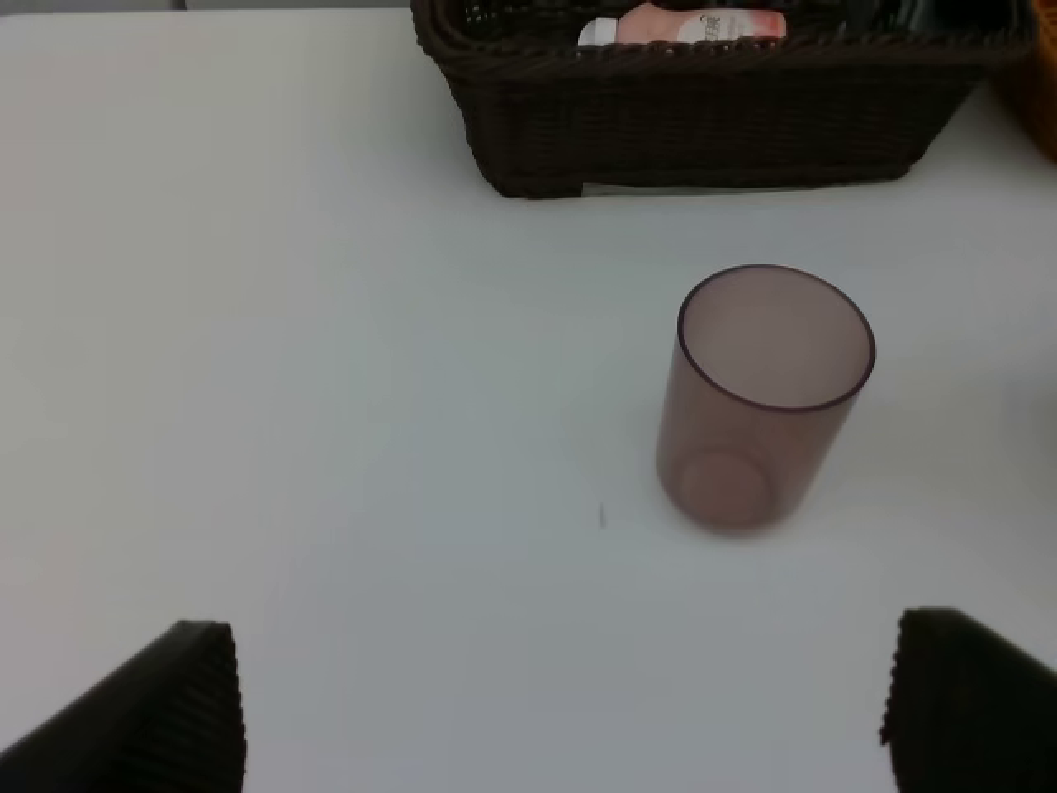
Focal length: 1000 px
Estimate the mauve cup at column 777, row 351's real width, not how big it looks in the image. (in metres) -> Approx. 0.064 metres.
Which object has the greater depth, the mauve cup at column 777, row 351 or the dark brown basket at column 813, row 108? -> The dark brown basket.
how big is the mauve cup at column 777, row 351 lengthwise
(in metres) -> Approx. 0.103 metres.
